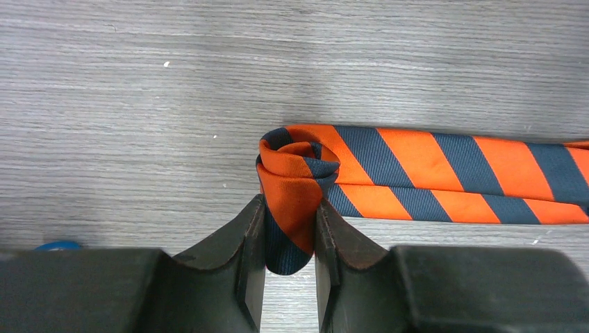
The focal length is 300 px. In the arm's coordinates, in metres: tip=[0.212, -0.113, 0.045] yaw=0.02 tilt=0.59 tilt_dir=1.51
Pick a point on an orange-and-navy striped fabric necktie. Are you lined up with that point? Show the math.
Orange-and-navy striped fabric necktie: at (389, 173)
Spot straight below the gripper: (289, 204)
Offset right in the picture ≈ 0.060 m
Offset up in the picture ≈ 0.007 m
Picture right, in the arm's axes = (cos(yaw), sin(yaw)) = (cos(0.02), sin(0.02)) = (1.000, 0.020)
Picture up, in the arm's axes = (-sin(yaw), cos(yaw)) = (-0.020, 1.000)
Move = offset right * picture right + offset up * picture up = 0.060 * (1.000, 0.020) + 0.007 * (-0.020, 1.000) = (0.060, 0.008) m
Target = tip + move = (0.212, -0.113) + (0.060, 0.008) = (0.272, -0.105) m
Distance to move = sqrt(0.060^2 + 0.008^2) = 0.061 m
Lined up (within 0.02 m)? 0.061 >= 0.02, so no
